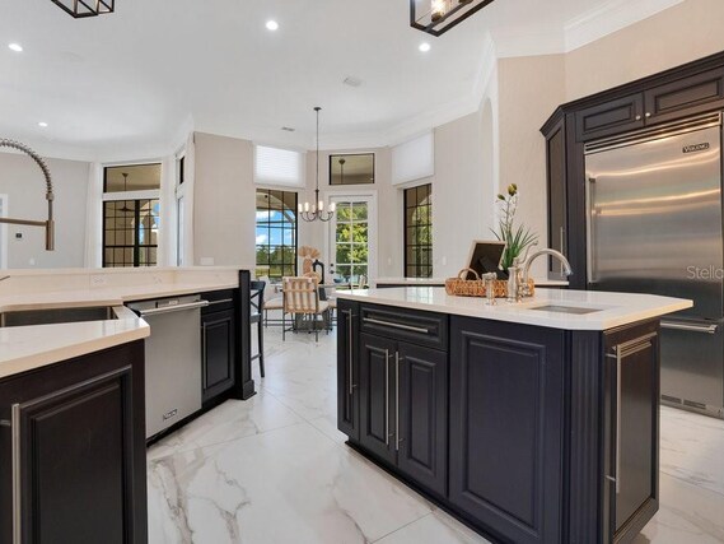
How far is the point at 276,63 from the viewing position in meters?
4.61

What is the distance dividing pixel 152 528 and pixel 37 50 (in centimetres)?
515

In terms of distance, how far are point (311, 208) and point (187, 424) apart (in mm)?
4853

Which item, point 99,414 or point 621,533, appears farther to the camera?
point 621,533

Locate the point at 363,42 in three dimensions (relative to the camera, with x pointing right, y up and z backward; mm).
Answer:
(10, 2448, -4211)

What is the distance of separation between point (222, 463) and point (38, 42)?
481 cm

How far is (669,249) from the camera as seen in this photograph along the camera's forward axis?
2.88m

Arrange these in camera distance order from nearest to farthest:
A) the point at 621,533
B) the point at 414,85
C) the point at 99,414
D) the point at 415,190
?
the point at 99,414, the point at 621,533, the point at 414,85, the point at 415,190

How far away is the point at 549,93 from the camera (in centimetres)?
398

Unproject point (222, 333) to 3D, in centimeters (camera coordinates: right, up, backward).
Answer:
(-105, -46, -293)

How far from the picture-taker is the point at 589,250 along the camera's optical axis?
327cm

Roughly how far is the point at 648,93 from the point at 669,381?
6.98 ft

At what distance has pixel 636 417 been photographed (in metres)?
1.42

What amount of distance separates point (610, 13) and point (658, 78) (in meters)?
1.12

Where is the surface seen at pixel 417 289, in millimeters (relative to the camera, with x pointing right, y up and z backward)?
(353, -113, -2508)

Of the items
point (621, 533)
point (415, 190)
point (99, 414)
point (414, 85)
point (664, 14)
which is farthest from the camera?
point (415, 190)

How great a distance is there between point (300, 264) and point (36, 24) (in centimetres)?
445

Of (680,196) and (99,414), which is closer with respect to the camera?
(99,414)

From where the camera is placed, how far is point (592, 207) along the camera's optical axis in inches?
129

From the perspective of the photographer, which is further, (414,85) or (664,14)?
(414,85)

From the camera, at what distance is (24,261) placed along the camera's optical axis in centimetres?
720

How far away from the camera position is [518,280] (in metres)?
1.92

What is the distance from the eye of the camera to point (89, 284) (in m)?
2.62
